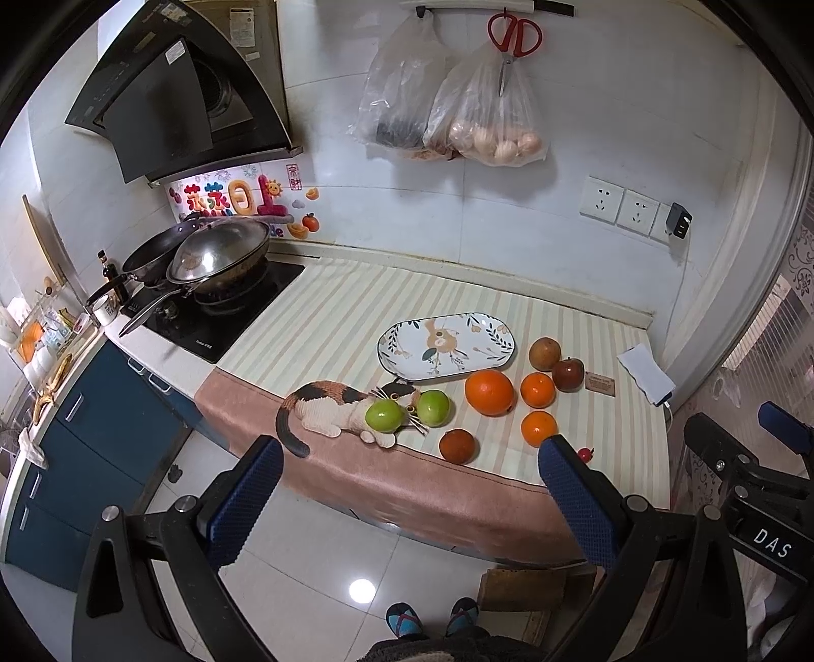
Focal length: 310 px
Operator: Leave the rightmost of the two items and take the other. Which one gets taken, the printed cat or the large orange at x=490, y=391?
Robot: the printed cat
Operator: If a robot told to pick up whichever of the large orange at x=490, y=391 or the printed cat is on the left grabbed the wrong one, which did it grab?
Robot: the large orange
